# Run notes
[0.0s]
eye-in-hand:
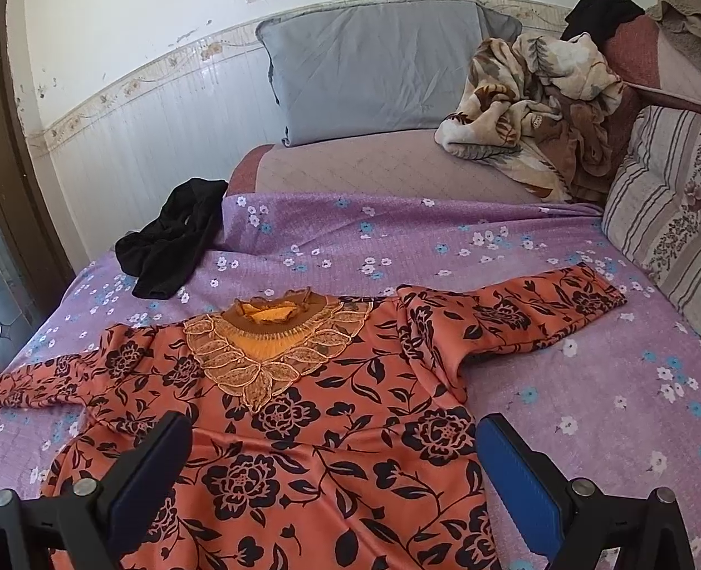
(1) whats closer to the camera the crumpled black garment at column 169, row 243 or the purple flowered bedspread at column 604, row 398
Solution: The closer one is the purple flowered bedspread.
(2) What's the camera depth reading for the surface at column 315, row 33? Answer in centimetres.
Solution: 67 cm or so.
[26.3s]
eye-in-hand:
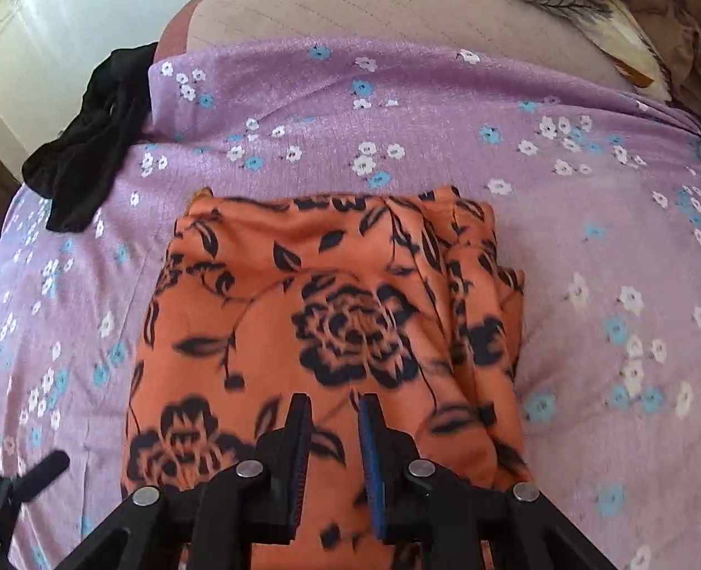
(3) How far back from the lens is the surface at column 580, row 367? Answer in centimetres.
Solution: Estimated at 19 cm.
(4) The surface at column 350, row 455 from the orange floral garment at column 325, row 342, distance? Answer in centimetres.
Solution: I'd say 6 cm.
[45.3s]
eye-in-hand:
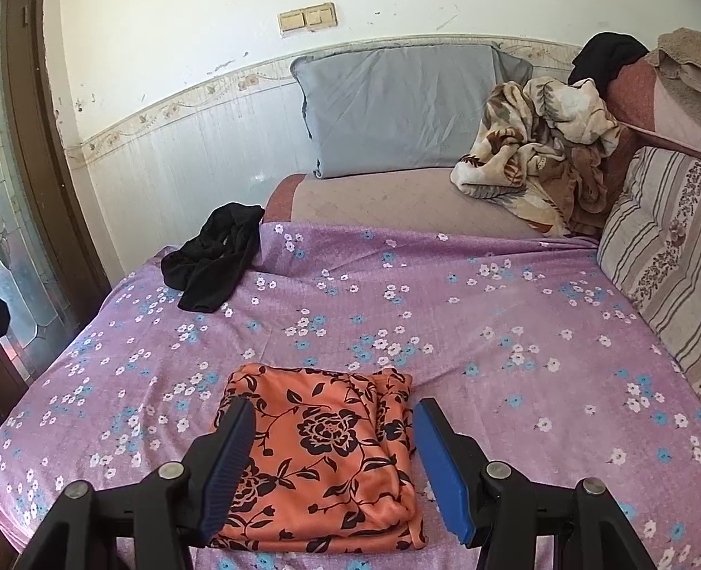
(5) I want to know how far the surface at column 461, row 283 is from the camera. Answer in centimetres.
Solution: Somewhere near 69 cm.
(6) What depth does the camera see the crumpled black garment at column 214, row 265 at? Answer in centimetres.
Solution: Maybe 79 cm.
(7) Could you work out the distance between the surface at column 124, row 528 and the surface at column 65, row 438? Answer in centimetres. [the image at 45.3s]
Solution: My estimate is 59 cm.
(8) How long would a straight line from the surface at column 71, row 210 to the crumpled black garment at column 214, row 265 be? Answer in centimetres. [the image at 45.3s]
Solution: That's roughly 84 cm.
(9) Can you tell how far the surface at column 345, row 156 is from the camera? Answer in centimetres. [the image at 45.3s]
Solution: It's 87 cm away.
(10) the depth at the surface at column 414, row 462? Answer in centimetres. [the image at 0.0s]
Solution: About 26 cm.
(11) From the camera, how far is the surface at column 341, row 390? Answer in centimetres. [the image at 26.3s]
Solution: That's 17 cm.
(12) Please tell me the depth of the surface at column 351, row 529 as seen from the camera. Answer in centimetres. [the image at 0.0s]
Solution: 21 cm.
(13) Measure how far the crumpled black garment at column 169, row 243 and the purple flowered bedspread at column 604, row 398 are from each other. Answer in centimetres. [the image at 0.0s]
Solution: It comes to 80 cm.
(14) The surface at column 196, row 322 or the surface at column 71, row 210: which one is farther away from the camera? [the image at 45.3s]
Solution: The more distant is the surface at column 71, row 210.
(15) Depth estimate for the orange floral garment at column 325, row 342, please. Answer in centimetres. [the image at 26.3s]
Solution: It's about 18 cm away.
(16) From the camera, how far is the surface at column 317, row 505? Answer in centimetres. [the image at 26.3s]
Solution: Roughly 13 cm.
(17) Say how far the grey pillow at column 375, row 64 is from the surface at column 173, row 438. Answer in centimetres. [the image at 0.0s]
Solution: They're about 84 cm apart.
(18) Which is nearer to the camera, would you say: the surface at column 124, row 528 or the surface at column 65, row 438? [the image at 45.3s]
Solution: the surface at column 124, row 528
